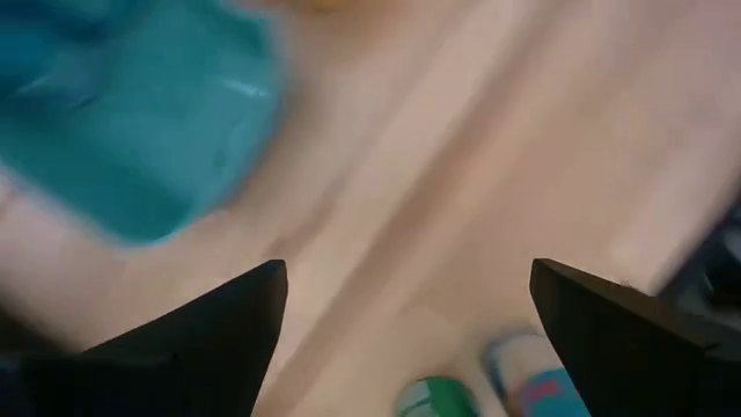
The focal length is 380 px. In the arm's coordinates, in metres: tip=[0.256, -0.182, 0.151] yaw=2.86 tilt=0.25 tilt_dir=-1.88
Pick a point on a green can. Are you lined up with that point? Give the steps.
Green can: at (435, 397)
Where the gripper would land: (387, 216)
Gap right in the picture ~ 0.031 m
Gap up in the picture ~ -0.117 m
Picture right, in the arm's axes = (cos(yaw), sin(yaw)) = (cos(2.86), sin(2.86)) = (-0.961, 0.278)
Picture up, in the arm's axes = (-sin(yaw), cos(yaw)) = (-0.278, -0.961)
Move = gap right * picture right + gap up * picture up = 0.031 * (-0.961, 0.278) + (-0.117) * (-0.278, -0.961) = (0.003, 0.121) m
Target = tip + move = (0.256, -0.182) + (0.003, 0.121) = (0.259, -0.061) m
Distance to move = sqrt(0.003**2 + 0.121**2) = 0.121 m
Lined up (within 0.02 m)? 0.121 >= 0.02, so no
